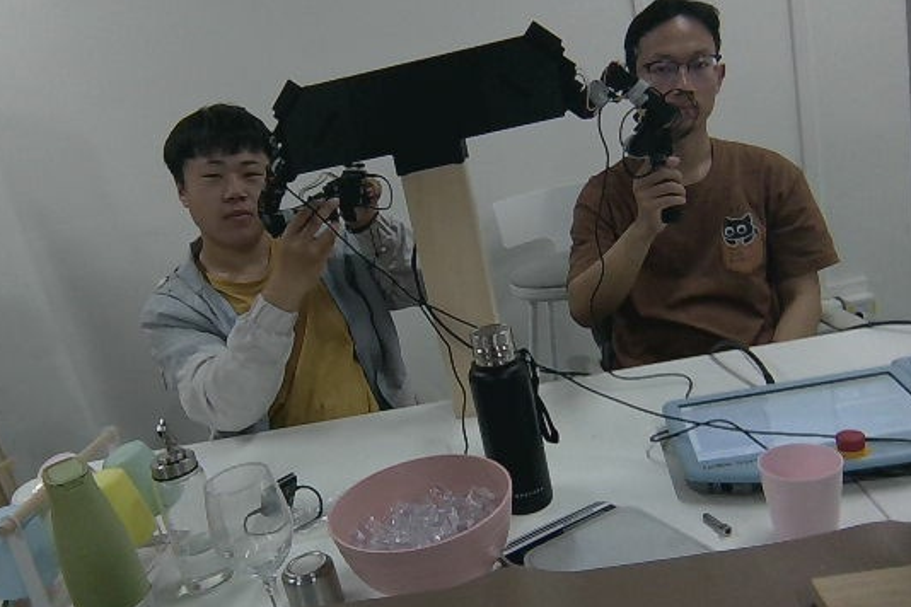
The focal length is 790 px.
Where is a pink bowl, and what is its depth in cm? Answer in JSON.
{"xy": [464, 556], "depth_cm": 73.5}
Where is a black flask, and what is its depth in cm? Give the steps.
Pixel: (514, 423)
Edges: (478, 330), (543, 506)
Size in the image = sqrt((543 - 478)**2 + (506 - 330)**2) = 188 px
True size ~ 22.0 cm
Distance from the camera = focal length * true size / size in the image = 790 * 22.0 / 188 = 92.4 cm
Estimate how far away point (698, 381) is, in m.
1.170
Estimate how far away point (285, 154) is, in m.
1.165
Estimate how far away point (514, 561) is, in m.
0.801
